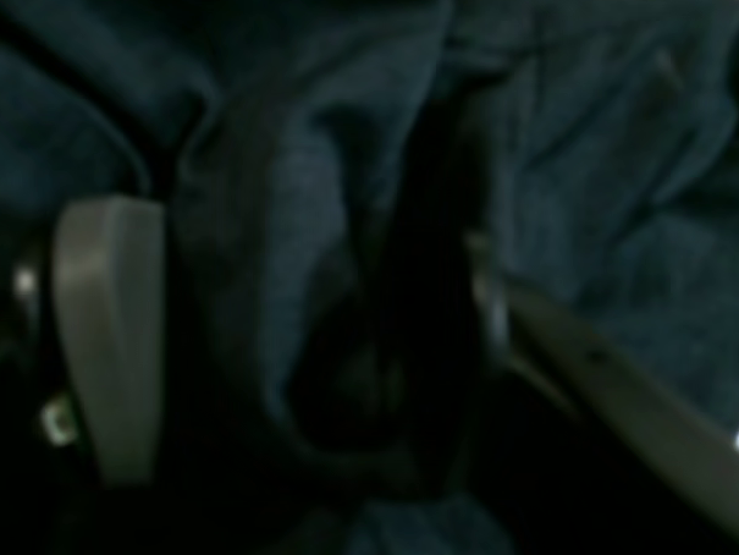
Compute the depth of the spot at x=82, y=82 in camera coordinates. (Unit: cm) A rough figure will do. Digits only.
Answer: 10
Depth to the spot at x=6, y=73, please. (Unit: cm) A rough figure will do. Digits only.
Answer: 10
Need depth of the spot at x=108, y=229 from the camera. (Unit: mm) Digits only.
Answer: 79
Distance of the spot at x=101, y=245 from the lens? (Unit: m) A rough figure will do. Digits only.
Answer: 0.08
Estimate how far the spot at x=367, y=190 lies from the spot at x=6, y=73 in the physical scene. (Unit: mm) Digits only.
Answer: 57
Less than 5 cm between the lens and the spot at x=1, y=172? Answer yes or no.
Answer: No.
